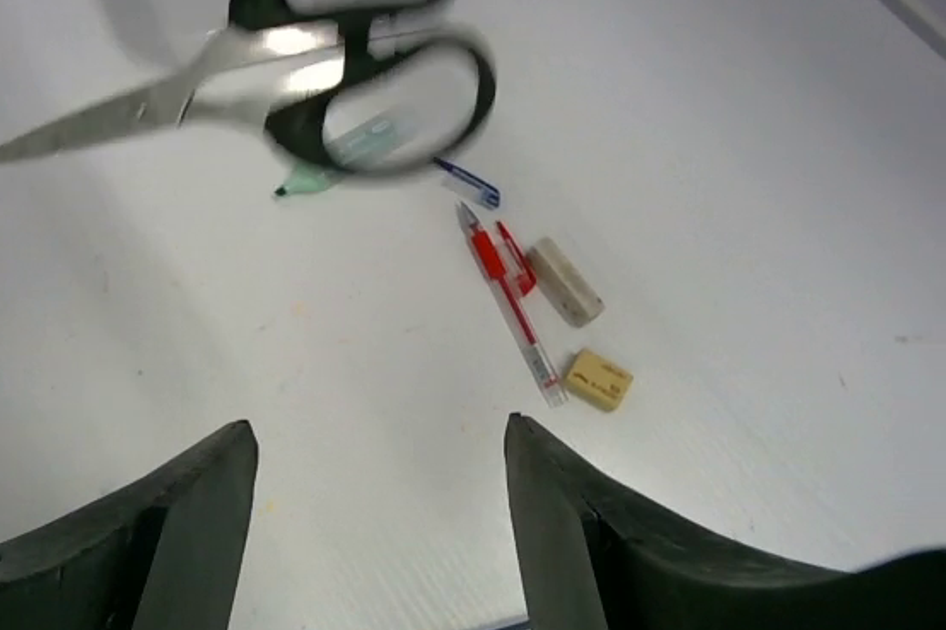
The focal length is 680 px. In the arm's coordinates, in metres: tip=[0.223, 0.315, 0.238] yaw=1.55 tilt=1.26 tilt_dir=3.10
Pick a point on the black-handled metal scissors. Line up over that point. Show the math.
Black-handled metal scissors: at (268, 29)
Where the gripper would land: (370, 540)
Error right in the image ≈ -0.026 m
Error up in the image ≈ 0.078 m
Image right, in the arm's axes = (cos(yaw), sin(yaw)) = (cos(1.55), sin(1.55)) = (0.021, 1.000)
Image up, in the arm's axes = (-sin(yaw), cos(yaw)) = (-1.000, 0.021)
Move = error right × image right + error up × image up = -0.026 × (0.021, 1.000) + 0.078 × (-1.000, 0.021) = (-0.079, -0.024) m
New position = tip + move = (0.223, 0.315) + (-0.079, -0.024) = (0.144, 0.291) m
Length of the move = √((-0.079)² + (-0.024)²) = 0.083 m
Lined up before moving (within 0.02 m)? 0.083 ≥ 0.02, so no
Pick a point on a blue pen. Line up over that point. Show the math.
Blue pen: at (489, 197)
Where the gripper would land: (370, 540)
Error right in the image ≈ 0.070 m
Error up in the image ≈ 0.199 m
Image right, in the arm's axes = (cos(yaw), sin(yaw)) = (cos(1.55), sin(1.55)) = (0.021, 1.000)
Image up, in the arm's axes = (-sin(yaw), cos(yaw)) = (-1.000, 0.021)
Move = error right × image right + error up × image up = 0.070 × (0.021, 1.000) + 0.199 × (-1.000, 0.021) = (-0.198, 0.074) m
New position = tip + move = (0.223, 0.315) + (-0.198, 0.074) = (0.025, 0.389) m
Length of the move = √((-0.198)² + 0.074²) = 0.211 m
Lined up before moving (within 0.02 m)? 0.211 ≥ 0.02, so no
